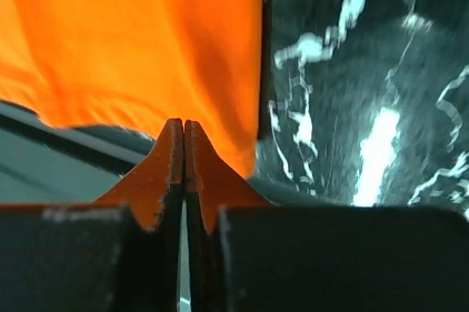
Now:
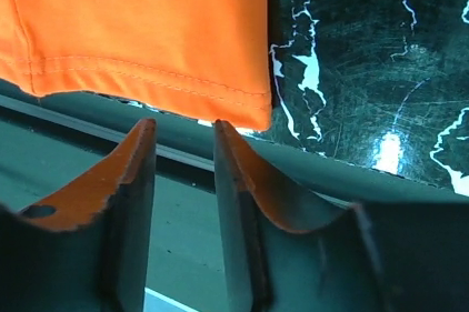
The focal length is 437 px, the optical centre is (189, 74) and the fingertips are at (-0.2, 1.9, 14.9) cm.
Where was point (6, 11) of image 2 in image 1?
[24, 48]
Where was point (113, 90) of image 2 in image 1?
[127, 124]
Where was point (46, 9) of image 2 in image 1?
[63, 51]
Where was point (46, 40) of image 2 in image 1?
[63, 78]
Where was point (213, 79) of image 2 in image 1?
[216, 128]
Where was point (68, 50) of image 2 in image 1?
[84, 87]
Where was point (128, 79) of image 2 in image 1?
[140, 116]
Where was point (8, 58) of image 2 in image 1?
[26, 88]
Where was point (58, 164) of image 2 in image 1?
[70, 176]
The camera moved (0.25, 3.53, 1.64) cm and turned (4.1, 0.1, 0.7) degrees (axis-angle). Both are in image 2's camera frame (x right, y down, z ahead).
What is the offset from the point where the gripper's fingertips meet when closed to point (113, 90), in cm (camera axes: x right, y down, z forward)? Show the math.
Same point in image 1: (127, 124)
Lens distortion: small
Without the rotation = (127, 124) rotated by (-4.1, -0.1, -0.7) degrees = (126, 157)
Shift in y = 157 − 90 = 67 px
Pixels from centre = 157 − 74 = 83 px
Depth = (focal length × move down − pixels from centre × move ahead) ÷ shift = (437 × 3.53 − 83 × 1.64) ÷ 67 = (1542.61 − 136.12) ÷ 67 = 1406.49 ÷ 67 = 21.0 cm
Right of the camera = (x − centre x) × depth ÷ focal length = (113 − 189) × 21.0 ÷ 437 = -3.7 cm
Down from the camera = (y − centre y) × depth ÷ focal length = (90 − 74) × 21.0 ÷ 437 = 0.8 cm
From the fingertips = (right, down, depth) − fingertips = (-3.7, 0.8, 21.0) − (-0.2, 1.9, 14.9) = (-3.5, -1.1, 6.1) cm
Between the fingers? no
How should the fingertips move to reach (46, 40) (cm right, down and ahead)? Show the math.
Same point in image 1: (63, 78)
Lens distortion: small
Without the rotation = (63, 78) rotated by (-4.1, -0.1, -0.7) degrees = (62, 111)
Shift in y = 111 − 40 = 71 px
Pixels from centre = 111 − 74 = 37 px
Depth = (focal length × move down − pixels from centre × move ahead) ÷ shift = (437 × 3.53 − 37 × 1.64) ÷ 71 = (1542.61 − 60.68) ÷ 71 = 1481.93 ÷ 71 = 20.9 cm
Right of the camera = (x − centre x) × depth ÷ focal length = (46 − 189) × 20.9 ÷ 437 = -6.8 cm
Down from the camera = (y − centre y) × depth ÷ focal length = (40 − 74) × 20.9 ÷ 437 = -1.6 cm
From the fingertips = (right, down, depth) − fingertips = (-6.8, -1.6, 20.9) − (-0.2, 1.9, 14.9) = (-6.6, -3.5, 6.0) cm
Between the fingers? no
